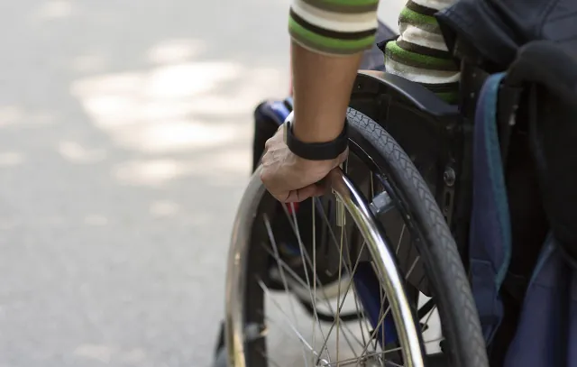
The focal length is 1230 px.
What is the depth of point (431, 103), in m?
1.297
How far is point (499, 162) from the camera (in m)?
1.211
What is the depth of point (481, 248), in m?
1.258
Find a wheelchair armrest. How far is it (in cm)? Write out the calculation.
Pixel: (403, 92)
Edge pixels: (357, 76), (458, 111)
Size in pixels = sqrt((458 - 357)^2 + (111 - 76)^2) = 107 px
Physical size ≈ 11.6 cm
Depth = focal length * physical size / size in pixels = 1230 * 11.6 / 107 = 133.3 cm
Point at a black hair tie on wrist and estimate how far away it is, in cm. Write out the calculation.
Pixel: (315, 147)
Edge pixels: (285, 141), (346, 147)
Size in pixels = sqrt((346 - 285)^2 + (147 - 141)^2) = 61 px
Physical size ≈ 6.5 cm
Depth = focal length * physical size / size in pixels = 1230 * 6.5 / 61 = 131.1 cm
